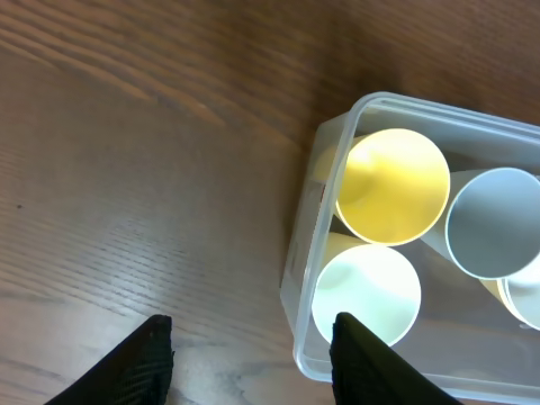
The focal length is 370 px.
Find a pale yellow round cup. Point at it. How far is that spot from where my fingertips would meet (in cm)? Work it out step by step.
Where the fingertips would meet: pixel (240, 332), depth ≈ 9.5 cm
Pale yellow round cup: pixel (392, 201), depth ≈ 27.9 cm
Ahead = object depth − fingertip depth = 27.9 − 9.5 = 18.4 cm
Right of the fingertips ≈ 11.4 cm
Down from the fingertips ≈ -3.5 cm
Distance = √(ahead² + right² + down²) = √(18.4² + 11.4² + (-3.5)²) = 21.9 cm
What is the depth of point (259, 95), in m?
0.300
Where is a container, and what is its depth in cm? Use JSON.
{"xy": [500, 361], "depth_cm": 36.9}
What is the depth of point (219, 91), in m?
0.296
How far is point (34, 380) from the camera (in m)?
0.312
